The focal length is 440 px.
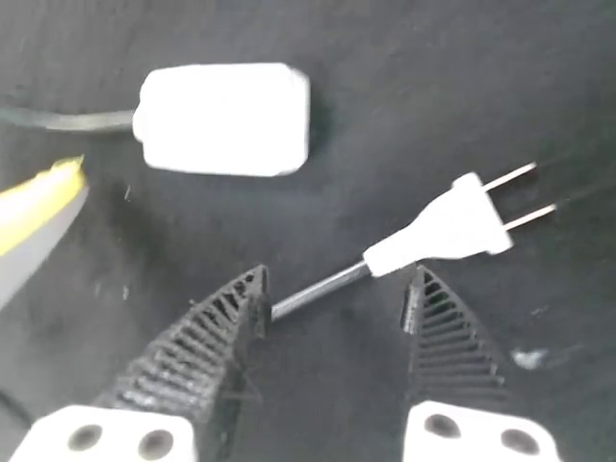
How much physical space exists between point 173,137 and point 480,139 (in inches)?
3.57

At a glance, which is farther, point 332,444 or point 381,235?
point 332,444

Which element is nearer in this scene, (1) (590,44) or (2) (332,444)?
(1) (590,44)

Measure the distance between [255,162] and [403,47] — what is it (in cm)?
5.4

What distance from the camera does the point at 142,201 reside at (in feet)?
0.534

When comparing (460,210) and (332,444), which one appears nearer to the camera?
(460,210)

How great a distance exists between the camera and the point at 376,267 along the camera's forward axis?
139mm

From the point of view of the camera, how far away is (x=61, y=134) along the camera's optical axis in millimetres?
166

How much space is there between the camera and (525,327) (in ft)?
0.437

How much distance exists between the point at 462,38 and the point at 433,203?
4.7cm

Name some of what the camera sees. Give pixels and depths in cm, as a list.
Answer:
- white outlet socket [226, 116]: 12.6 cm
- white two-prong plug [451, 222]: 12.7 cm

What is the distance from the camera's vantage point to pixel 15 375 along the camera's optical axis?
20.2 centimetres

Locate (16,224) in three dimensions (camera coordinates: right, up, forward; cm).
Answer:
(-8.1, 0.0, 12.4)

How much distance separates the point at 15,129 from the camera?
17.1 cm

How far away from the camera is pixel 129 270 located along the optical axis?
17.1cm

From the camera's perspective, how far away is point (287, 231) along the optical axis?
14.9cm

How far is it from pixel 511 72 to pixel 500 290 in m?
0.063

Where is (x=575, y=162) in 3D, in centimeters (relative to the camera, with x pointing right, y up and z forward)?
(7.5, 1.7, 12.0)
